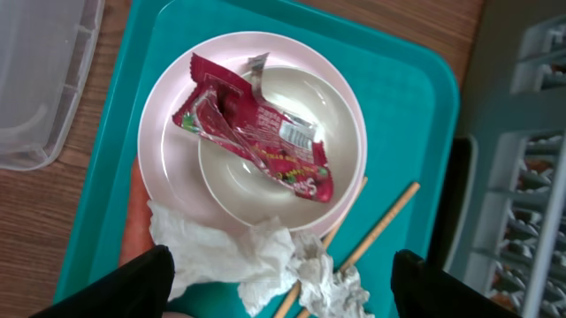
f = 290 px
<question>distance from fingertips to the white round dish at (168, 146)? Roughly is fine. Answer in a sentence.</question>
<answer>The gap from the gripper tips to the white round dish at (168, 146) is around 17 centimeters.</answer>
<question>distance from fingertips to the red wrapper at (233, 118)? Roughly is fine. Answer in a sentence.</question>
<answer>The gap from the gripper tips to the red wrapper at (233, 118) is around 13 centimeters.</answer>
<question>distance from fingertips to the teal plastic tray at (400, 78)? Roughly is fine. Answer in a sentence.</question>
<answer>The gap from the gripper tips to the teal plastic tray at (400, 78) is around 25 centimeters.</answer>
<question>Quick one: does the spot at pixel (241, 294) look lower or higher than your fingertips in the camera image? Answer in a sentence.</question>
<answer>The spot at pixel (241, 294) is lower in the camera image.</answer>
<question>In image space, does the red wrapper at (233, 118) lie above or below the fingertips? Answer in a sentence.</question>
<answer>In the picture, the red wrapper at (233, 118) is above the fingertips.</answer>
